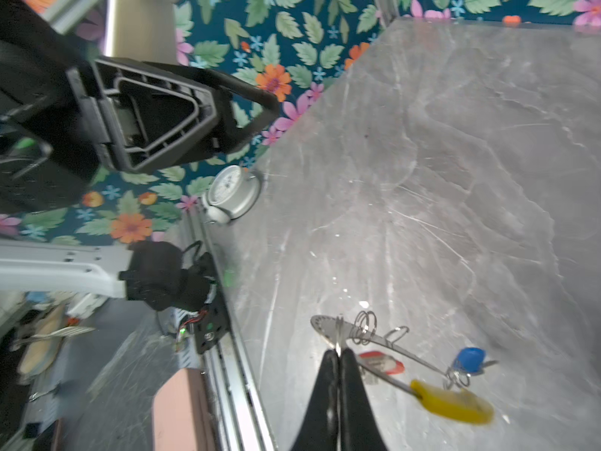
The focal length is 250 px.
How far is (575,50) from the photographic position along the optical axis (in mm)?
315

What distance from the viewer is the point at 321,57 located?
27.08 inches

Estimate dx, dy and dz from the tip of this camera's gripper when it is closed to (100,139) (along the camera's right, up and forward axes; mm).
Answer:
(-139, 100, 87)

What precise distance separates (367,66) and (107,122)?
1.978ft

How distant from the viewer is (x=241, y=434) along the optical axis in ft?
1.183

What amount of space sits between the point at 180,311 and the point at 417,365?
0.454 m

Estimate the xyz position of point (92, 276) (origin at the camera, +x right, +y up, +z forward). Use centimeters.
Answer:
(-28.2, -6.5, 40.2)

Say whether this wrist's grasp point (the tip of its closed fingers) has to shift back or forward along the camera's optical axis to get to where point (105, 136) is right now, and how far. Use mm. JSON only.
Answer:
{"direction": "forward", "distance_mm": 85}

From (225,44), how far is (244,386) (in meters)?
0.649

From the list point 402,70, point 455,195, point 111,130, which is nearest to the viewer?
point 111,130

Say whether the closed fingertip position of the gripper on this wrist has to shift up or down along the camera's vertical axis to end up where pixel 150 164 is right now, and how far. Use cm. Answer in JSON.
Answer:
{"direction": "up", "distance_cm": 8.5}

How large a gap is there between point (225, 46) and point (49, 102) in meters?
0.527

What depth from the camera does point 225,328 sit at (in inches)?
18.08

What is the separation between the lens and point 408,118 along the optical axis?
1.457 ft

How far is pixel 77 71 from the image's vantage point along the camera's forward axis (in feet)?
0.561

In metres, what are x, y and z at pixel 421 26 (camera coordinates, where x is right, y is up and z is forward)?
(0.291, 0.450, 0.560)

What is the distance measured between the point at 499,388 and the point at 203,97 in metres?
0.336

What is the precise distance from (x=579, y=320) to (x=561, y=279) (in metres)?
0.038

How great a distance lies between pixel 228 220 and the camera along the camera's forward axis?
0.610 meters

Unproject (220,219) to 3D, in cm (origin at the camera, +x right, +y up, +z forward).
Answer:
(-17.3, 1.4, 60.5)

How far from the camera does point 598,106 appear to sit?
267mm

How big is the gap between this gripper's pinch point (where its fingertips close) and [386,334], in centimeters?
24.4

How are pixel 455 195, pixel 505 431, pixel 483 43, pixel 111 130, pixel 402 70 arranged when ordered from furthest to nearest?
pixel 402 70, pixel 483 43, pixel 455 195, pixel 505 431, pixel 111 130

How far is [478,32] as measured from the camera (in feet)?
1.457

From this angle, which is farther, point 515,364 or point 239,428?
point 239,428

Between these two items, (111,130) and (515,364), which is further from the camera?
(515,364)

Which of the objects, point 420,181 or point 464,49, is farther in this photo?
point 464,49
